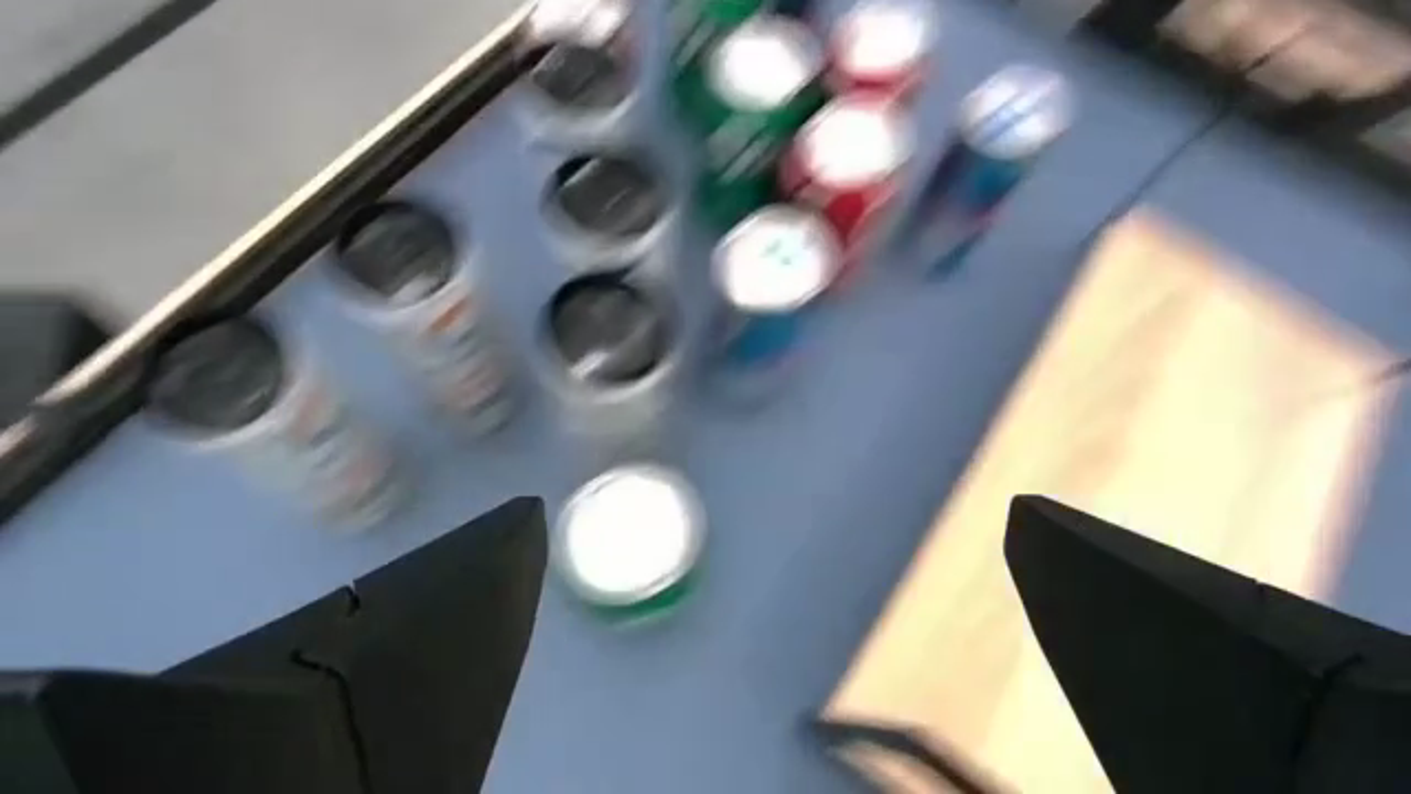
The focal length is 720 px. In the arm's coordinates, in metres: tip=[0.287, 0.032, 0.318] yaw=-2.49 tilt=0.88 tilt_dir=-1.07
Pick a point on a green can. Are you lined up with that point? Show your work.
Green can: pixel (761, 91)
Going straight down, the gripper lands at: (632, 723)
Gap right in the image: about 0.043 m
Gap up in the image: about 0.300 m
Image right, in the arm's axes = (cos(yaw), sin(yaw)) = (cos(-2.49), sin(-2.49)) = (-0.795, -0.606)
Image up, in the arm's axes = (-sin(yaw), cos(yaw)) = (0.606, -0.795)
Move = gap right * image right + gap up * image up = 0.043 * (-0.795, -0.606) + 0.300 * (0.606, -0.795) = (0.148, -0.265) m
Target = tip + move = (0.287, 0.032) + (0.148, -0.265) = (0.435, -0.233) m
Length of the move = sqrt(0.148^2 + (-0.265)^2) = 0.304 m
Lined up (within 0.02 m)? 0.304 >= 0.02, so no
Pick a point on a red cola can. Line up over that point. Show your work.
Red cola can: pixel (854, 144)
Going straight down, the gripper lands at: (632, 723)
Gap right in the image: about 0.091 m
Gap up in the image: about 0.266 m
Image right, in the arm's axes = (cos(yaw), sin(yaw)) = (cos(-2.49), sin(-2.49)) = (-0.795, -0.606)
Image up, in the arm's axes = (-sin(yaw), cos(yaw)) = (0.606, -0.795)
Move = gap right * image right + gap up * image up = 0.091 * (-0.795, -0.606) + 0.266 * (0.606, -0.795) = (0.089, -0.267) m
Target = tip + move = (0.287, 0.032) + (0.089, -0.267) = (0.376, -0.235) m
Length of the move = sqrt(0.089^2 + (-0.267)^2) = 0.281 m
Lined up already (within 0.02 m)? 0.281 >= 0.02, so no
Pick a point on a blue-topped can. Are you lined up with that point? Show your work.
Blue-topped can: pixel (777, 256)
Going straight down, the gripper lands at: (632, 723)
Gap right in the image: about 0.046 m
Gap up in the image: about 0.184 m
Image right, in the arm's axes = (cos(yaw), sin(yaw)) = (cos(-2.49), sin(-2.49)) = (-0.795, -0.606)
Image up, in the arm's axes = (-sin(yaw), cos(yaw)) = (0.606, -0.795)
Move = gap right * image right + gap up * image up = 0.046 * (-0.795, -0.606) + 0.184 * (0.606, -0.795) = (0.075, -0.174) m
Target = tip + move = (0.287, 0.032) + (0.075, -0.174) = (0.362, -0.142) m
Length of the move = sqrt(0.075^2 + (-0.174)^2) = 0.189 m
Lined up (within 0.02 m)? 0.189 >= 0.02, so no
